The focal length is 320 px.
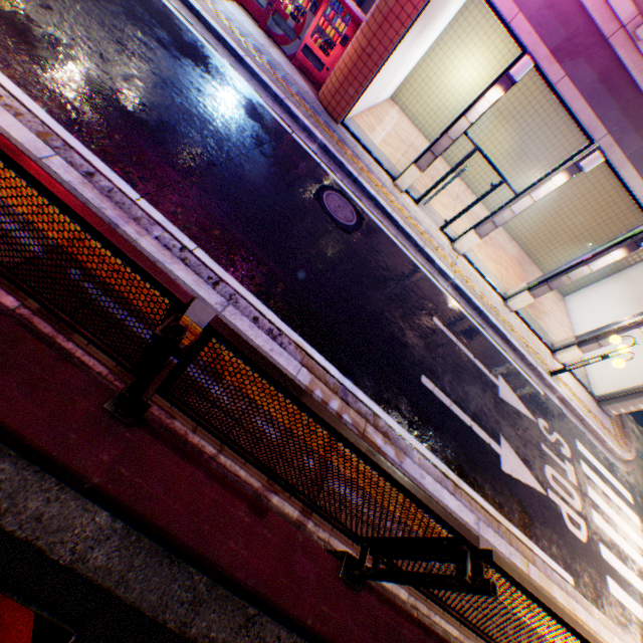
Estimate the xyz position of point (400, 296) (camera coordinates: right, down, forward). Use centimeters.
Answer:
(192, -60, 783)

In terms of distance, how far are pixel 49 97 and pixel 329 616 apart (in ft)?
23.1

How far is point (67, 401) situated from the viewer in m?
2.16

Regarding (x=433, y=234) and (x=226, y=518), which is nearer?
(x=226, y=518)

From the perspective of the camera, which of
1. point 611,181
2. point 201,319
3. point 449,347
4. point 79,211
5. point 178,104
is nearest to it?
point 79,211

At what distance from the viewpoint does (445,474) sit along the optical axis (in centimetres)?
588

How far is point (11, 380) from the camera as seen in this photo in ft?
6.70

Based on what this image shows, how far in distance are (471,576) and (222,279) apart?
173 inches

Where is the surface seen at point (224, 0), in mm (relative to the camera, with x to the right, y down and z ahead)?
(-2733, -9048, 9062)

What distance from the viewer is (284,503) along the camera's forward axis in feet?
12.2

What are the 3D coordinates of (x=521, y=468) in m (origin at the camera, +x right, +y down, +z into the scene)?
(4.70, 3.45, 7.54)

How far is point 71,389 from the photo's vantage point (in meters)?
2.21

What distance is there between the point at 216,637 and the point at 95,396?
2237 mm

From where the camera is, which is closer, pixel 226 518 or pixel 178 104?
pixel 226 518

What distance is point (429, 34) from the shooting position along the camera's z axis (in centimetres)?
1121

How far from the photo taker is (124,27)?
6258 millimetres

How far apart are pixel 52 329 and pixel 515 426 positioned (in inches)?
378

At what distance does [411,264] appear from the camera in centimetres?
898

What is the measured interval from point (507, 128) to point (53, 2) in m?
15.8

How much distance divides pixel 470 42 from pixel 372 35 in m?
7.76

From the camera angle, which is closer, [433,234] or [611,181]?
[433,234]

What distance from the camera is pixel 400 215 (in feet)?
31.4

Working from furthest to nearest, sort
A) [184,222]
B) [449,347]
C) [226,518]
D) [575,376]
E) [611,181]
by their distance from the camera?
[611,181], [575,376], [449,347], [184,222], [226,518]
